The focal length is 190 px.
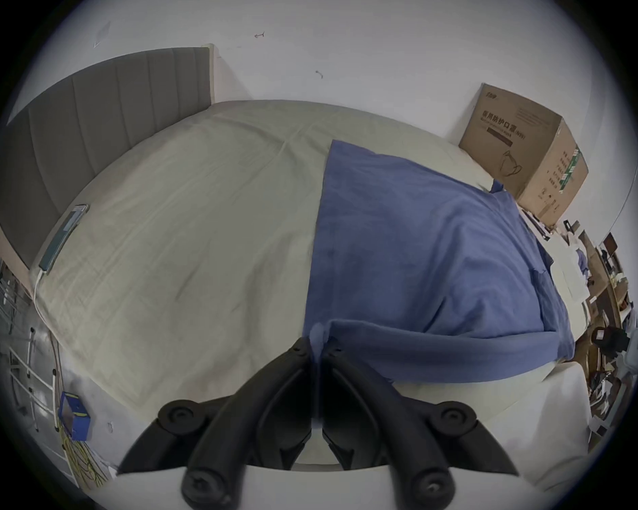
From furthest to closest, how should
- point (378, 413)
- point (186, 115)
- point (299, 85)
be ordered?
point (299, 85) → point (186, 115) → point (378, 413)

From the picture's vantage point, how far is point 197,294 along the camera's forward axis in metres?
0.140

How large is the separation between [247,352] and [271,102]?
1.022 meters

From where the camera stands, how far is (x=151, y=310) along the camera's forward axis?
12.1 cm

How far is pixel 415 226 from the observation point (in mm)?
226

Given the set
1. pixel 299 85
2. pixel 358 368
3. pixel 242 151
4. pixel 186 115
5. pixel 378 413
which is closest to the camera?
pixel 378 413

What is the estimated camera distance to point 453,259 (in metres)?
0.193

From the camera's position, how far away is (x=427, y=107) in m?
0.763

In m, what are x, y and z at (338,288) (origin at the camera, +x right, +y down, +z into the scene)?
(0.017, 0.028, 0.161)

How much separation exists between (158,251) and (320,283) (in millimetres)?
173

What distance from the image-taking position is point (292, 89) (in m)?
0.761

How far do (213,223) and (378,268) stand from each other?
7.10 inches

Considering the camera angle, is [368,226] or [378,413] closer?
[378,413]

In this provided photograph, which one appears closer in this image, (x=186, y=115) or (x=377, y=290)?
(x=377, y=290)

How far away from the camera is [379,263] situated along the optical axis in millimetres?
183

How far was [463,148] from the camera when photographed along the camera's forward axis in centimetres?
85.0

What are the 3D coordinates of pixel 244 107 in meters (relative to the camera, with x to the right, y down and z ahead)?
(-0.303, -0.606, 0.604)

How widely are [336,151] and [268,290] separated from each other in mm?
306

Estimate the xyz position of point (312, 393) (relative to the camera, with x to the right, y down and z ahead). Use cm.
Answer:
(-0.3, 7.0, 8.1)

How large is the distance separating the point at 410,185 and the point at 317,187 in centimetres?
16.9

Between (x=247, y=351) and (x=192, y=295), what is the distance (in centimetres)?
6.8

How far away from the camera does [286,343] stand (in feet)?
0.424

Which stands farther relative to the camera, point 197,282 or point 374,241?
point 374,241
